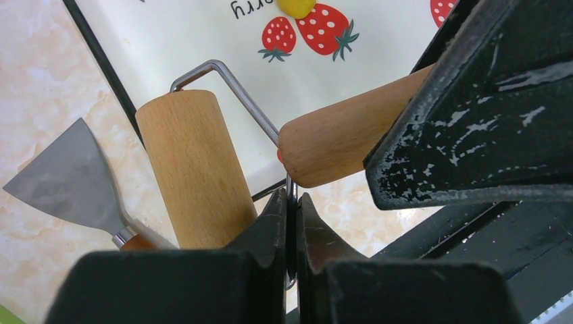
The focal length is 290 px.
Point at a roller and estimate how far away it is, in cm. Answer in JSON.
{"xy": [196, 169], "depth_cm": 12.6}
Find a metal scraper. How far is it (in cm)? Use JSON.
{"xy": [63, 178], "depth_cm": 25.7}
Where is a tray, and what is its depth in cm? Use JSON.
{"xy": [203, 34], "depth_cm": 26.7}
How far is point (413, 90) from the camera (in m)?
0.095
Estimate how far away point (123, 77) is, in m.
0.261
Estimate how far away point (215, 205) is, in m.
0.126
